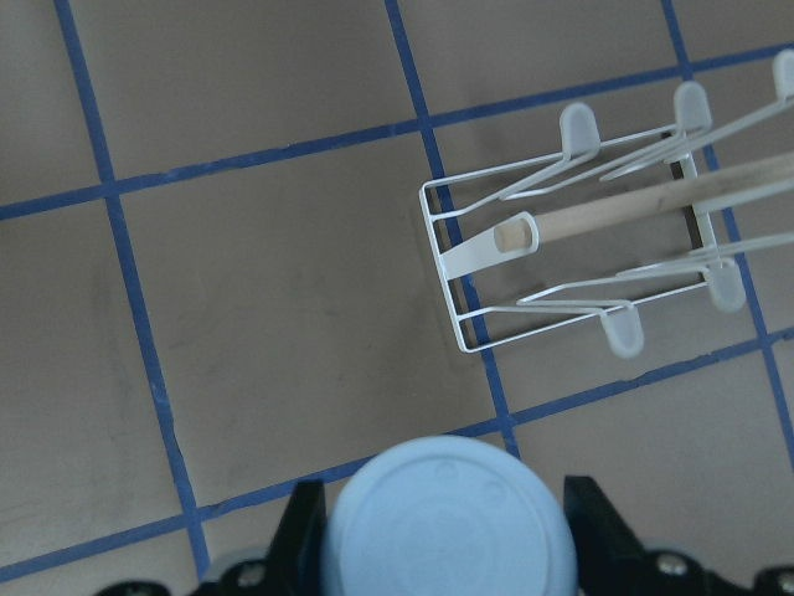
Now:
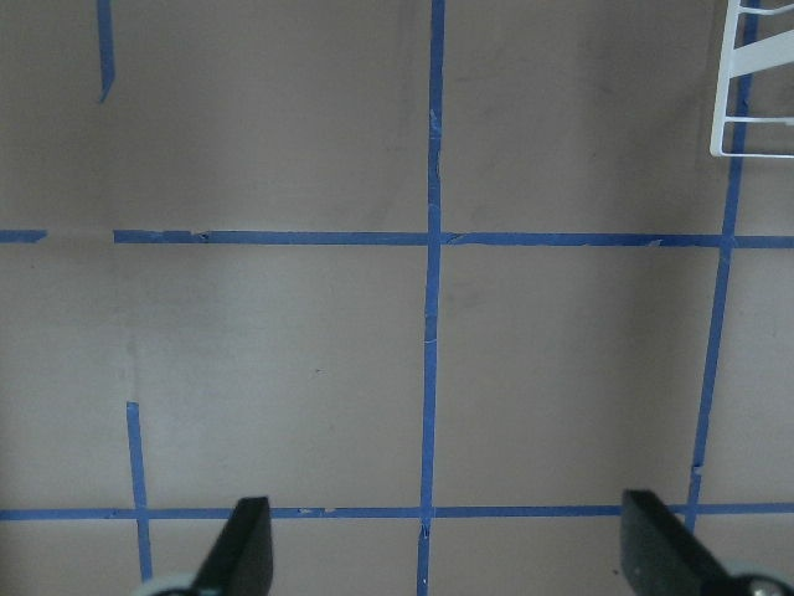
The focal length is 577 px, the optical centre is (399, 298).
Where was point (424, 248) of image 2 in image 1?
[183, 533]
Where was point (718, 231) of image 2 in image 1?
[493, 415]
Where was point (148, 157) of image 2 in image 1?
out of view
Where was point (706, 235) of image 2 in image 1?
[483, 422]
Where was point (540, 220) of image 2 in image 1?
[304, 462]
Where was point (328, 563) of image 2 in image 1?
out of view
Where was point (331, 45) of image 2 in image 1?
[24, 348]
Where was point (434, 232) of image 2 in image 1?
[190, 511]
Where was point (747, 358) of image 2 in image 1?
hidden
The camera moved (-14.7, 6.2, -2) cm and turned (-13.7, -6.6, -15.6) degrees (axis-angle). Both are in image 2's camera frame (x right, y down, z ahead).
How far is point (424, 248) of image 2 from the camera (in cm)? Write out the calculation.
Same point in image 1: (183, 533)
Lens distortion: small
Without the rotation = (183, 533) rotated by (13.7, 6.6, 15.6) degrees = (233, 329)
Shift in x = 233 - 424 = -191 px
Pixels from centre = 233 - 399 = -166 px
Depth = (focal length × move right - pixels from centre × move ahead) / shift = (577 × (-14.7) - (-166) × (-2)) / (-191) = (-8481.9 - 332) / (-191) = -8813.9 / (-191) = 46.1 cm
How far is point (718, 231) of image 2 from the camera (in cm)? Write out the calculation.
Same point in image 1: (493, 415)
Lens distortion: small
Without the rotation = (493, 415) rotated by (13.7, 6.6, 15.6) degrees = (543, 308)
Shift in x = 543 - 718 = -175 px
Pixels from centre = 543 - 399 = 144 px
Depth = (focal length × move right - pixels from centre × move ahead) / shift = (577 × (-14.7) - 144 × (-2)) / (-175) = (-8481.9 - (-288)) / (-175) = -8193.9 / (-175) = 46.8 cm
